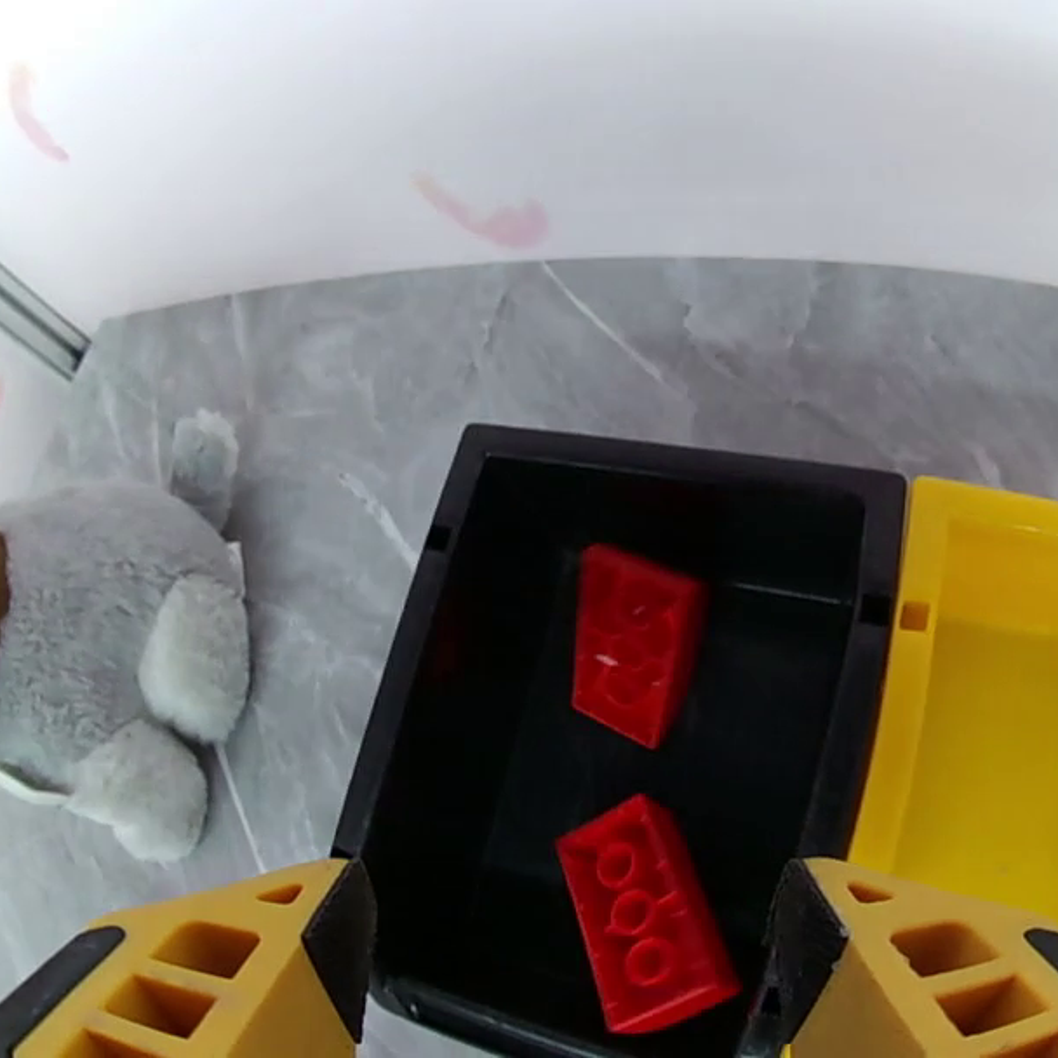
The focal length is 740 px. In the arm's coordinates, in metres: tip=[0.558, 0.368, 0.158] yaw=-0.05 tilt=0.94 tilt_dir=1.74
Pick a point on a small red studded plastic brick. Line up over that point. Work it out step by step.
Small red studded plastic brick: pixel (662, 968)
Where the gripper would land: (699, 866)
Gap right in the image ≈ -0.008 m
Gap up in the image ≈ -0.028 m
Image right, in the arm's axes = (cos(yaw), sin(yaw)) = (cos(-0.05), sin(-0.05)) = (0.999, -0.050)
Image up, in the arm's axes = (-sin(yaw), cos(yaw)) = (0.050, 0.999)
Move = gap right × image right + gap up × image up = -0.008 × (0.999, -0.050) + (-0.028) × (0.050, 0.999) = (-0.009, -0.028) m
Goal = tip + move = (0.558, 0.368) + (-0.009, -0.028) = (0.549, 0.340) m
Length of the move = √((-0.009)² + (-0.028)²) = 0.029 m
Lined up before moving (within 0.02 m)? 0.029 ≥ 0.02, so no
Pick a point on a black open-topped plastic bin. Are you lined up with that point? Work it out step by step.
Black open-topped plastic bin: pixel (477, 770)
Where the gripper would land: (699, 866)
Gap right in the image ≈ -0.067 m
Gap up in the image ≈ 0.032 m
Image right, in the arm's axes = (cos(yaw), sin(yaw)) = (cos(-0.05), sin(-0.05)) = (0.999, -0.050)
Image up, in the arm's axes = (-sin(yaw), cos(yaw)) = (0.050, 0.999)
Move = gap right × image right + gap up × image up = -0.067 × (0.999, -0.050) + 0.032 × (0.050, 0.999) = (-0.065, 0.035) m
Goal = tip + move = (0.558, 0.368) + (-0.065, 0.035) = (0.493, 0.403) m
Length of the move = √((-0.065)² + 0.035²) = 0.074 m
Lined up (within 0.02 m)? 0.074 ≥ 0.02, so no
